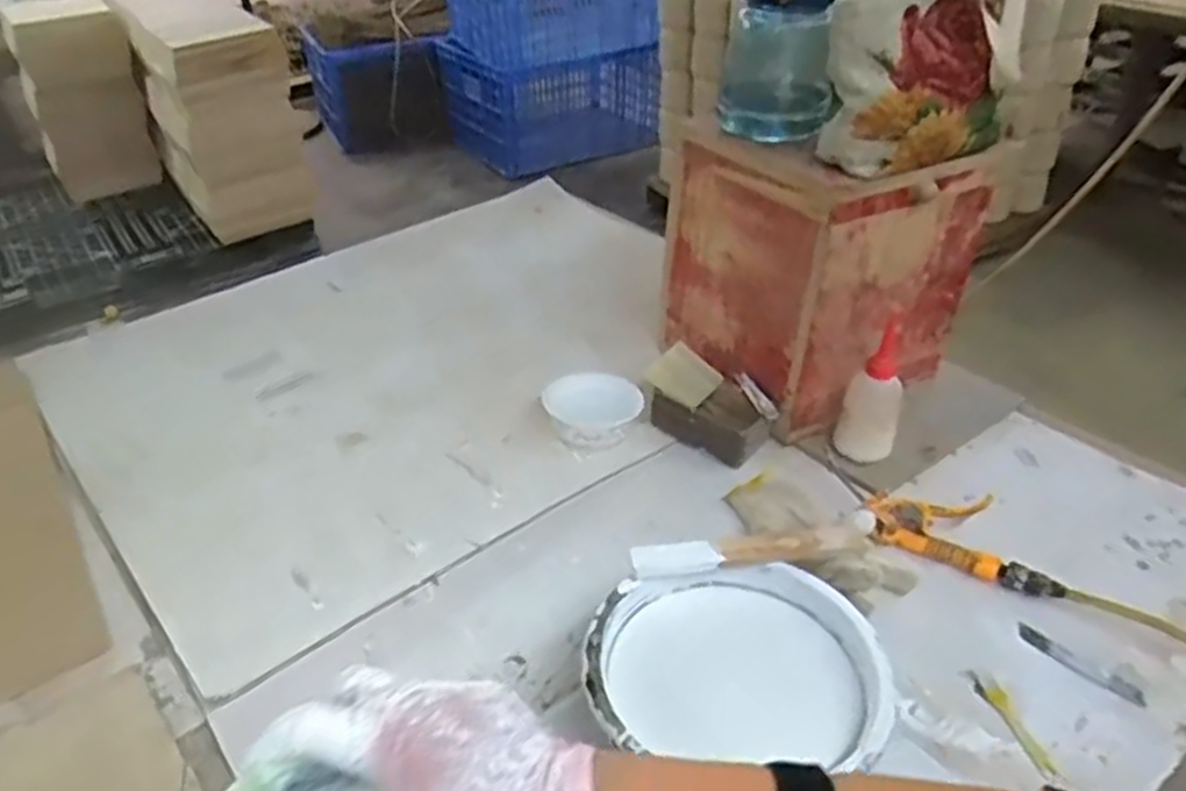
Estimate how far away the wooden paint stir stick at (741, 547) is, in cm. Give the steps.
Endpoints: (632, 568), (875, 527)
True span ≈ 21.1 cm
Apparent span = sqrt((875 - 632)^2 + (568 - 527)^2) = 246 px
Focal length ≈ 850 px
Distance = focal length * true span / apparent span = 850 * 21.1 / 246 = 72.9 cm
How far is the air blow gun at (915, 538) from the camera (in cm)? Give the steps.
Endpoints: (876, 521), (1067, 589)
True span ≈ 20.0 cm
Apparent span = sqrt((1067 - 876)^2 + (589 - 521)^2) = 203 px
Distance = focal length * true span / apparent span = 850 * 20.0 / 203 = 83.7 cm
